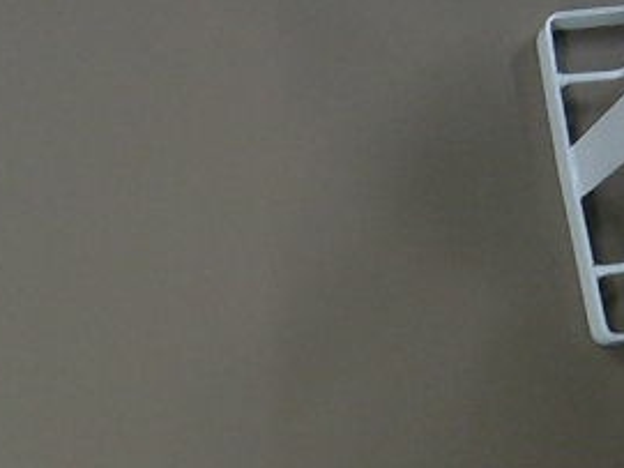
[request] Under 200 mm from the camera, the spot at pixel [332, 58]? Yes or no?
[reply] No
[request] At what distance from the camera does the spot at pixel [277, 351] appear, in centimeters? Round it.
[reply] 41 cm
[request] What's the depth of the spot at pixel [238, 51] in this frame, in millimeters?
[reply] 434 mm
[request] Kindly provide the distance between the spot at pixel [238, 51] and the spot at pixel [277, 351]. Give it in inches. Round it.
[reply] 5 in
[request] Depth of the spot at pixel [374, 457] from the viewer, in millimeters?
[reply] 400 mm
